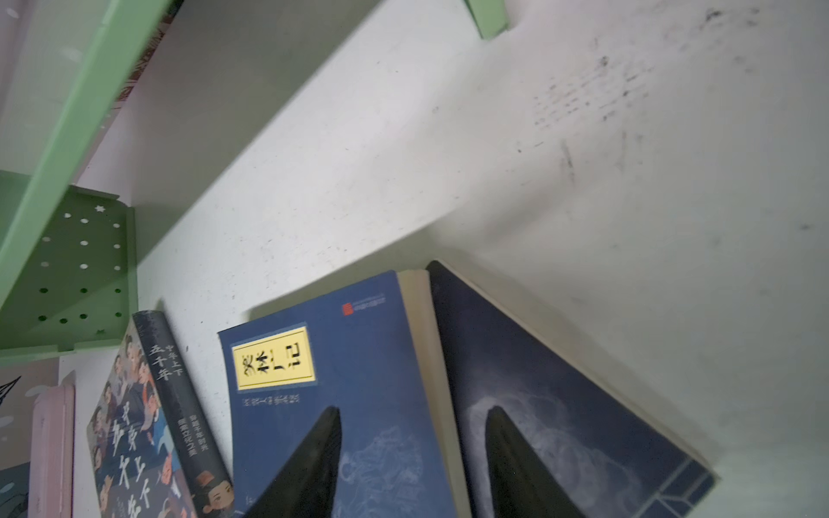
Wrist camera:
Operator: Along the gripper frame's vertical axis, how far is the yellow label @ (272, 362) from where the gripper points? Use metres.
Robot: down by 0.06 metres
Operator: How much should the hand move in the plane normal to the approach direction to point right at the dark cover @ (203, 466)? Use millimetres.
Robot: left by 168 millimetres / down by 162 millimetres
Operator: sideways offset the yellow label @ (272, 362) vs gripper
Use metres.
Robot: left by 0.09 metres
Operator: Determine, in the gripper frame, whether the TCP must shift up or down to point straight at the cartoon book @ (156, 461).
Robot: down
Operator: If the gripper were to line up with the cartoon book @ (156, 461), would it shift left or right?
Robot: left
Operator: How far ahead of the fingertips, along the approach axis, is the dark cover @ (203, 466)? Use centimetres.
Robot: around 8 centimetres
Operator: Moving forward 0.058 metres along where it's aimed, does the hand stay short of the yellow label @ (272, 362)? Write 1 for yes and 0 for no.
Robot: 1
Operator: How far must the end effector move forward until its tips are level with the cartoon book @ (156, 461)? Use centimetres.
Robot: around 9 centimetres
